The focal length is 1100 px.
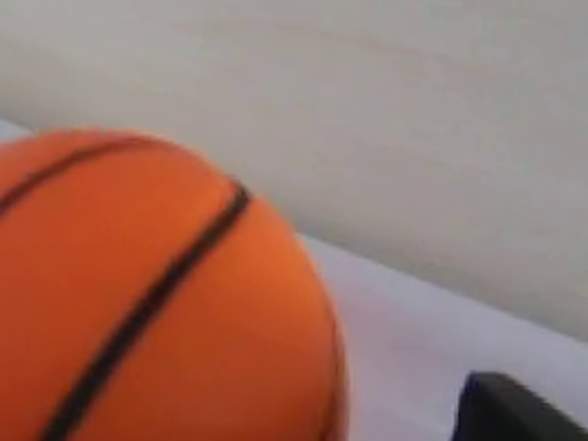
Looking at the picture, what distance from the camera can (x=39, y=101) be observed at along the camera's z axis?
16.5 cm

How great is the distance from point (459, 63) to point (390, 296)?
36 millimetres

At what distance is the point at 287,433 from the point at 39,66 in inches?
3.52

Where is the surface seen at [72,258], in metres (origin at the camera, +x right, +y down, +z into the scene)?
(-0.019, 0.003, 0.095)

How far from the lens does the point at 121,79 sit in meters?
0.165

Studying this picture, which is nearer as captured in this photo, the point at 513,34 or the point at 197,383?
the point at 197,383

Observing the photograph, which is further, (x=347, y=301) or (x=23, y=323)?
(x=347, y=301)

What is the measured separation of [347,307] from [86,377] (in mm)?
68

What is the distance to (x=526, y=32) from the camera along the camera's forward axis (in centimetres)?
16.3

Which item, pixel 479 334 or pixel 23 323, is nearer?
pixel 23 323

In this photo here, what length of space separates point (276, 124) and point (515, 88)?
0.034 metres

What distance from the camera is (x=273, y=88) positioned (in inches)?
6.43

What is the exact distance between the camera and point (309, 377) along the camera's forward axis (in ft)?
0.332

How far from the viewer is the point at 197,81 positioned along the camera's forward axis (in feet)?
0.539

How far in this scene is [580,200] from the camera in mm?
156

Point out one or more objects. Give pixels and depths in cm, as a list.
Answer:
- orange ball (86,404): 9.0 cm

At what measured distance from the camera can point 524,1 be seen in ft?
0.539

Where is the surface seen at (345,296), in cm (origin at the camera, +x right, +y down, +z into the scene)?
(0.7, 1.0, 15.5)
